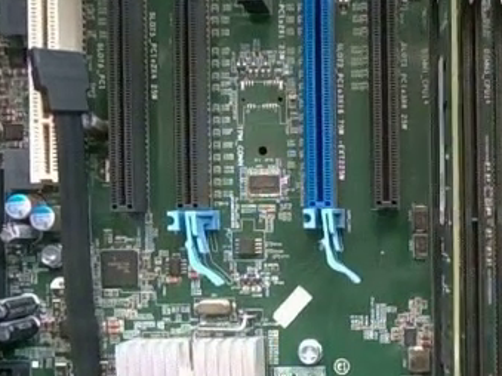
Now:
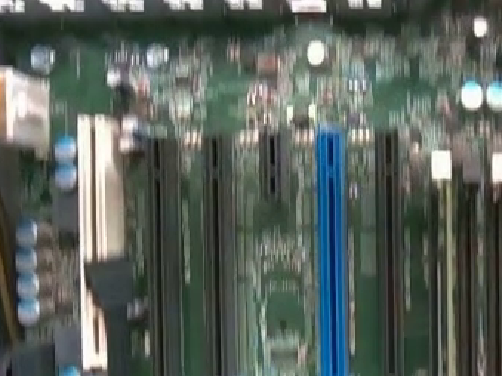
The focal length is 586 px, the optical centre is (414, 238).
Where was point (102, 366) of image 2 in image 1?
[53, 182]
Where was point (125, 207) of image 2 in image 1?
[83, 15]
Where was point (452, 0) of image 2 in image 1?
out of view
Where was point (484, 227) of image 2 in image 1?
[491, 33]
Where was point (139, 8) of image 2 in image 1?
out of view
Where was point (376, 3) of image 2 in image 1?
out of view
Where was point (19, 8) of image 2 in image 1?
out of view
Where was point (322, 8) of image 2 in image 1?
out of view
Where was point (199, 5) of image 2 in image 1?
out of view
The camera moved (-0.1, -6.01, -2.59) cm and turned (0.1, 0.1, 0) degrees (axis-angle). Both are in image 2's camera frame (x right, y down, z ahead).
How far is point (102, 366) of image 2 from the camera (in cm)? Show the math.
Same point in image 1: (53, 182)
Lens distortion: small
With the camera's turn undone = (53, 182) rotated by (-0.1, -0.1, 0) degrees = (52, 183)
Disparity in y = 183 - 366 = -183 px
Pixels from centre = 183 - 238 = -55 px
Depth = (focal length * move down - pixels from centre * move ahead) / disparity = (586 * (-6.01) - (-55) * (-2.59)) / (-183) = (-3521.86 - 142.45) / (-183) = -3664.31 / (-183) = 20.0 cm
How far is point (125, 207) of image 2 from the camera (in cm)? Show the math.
Same point in image 1: (83, 15)
Lens distortion: small
With the camera's turn undone = (83, 15) rotated by (-0.1, -0.1, 0) degrees = (82, 16)
Disparity in y = 16 - 207 = -191 px
Pixels from centre = 16 - 238 = -222 px
Depth = (focal length * move down - pixels from centre * move ahead) / disparity = (586 * (-6.01) - (-222) * (-2.59)) / (-191) = (-3521.86 - 574.98) / (-191) = -4096.84 / (-191) = 21.4 cm
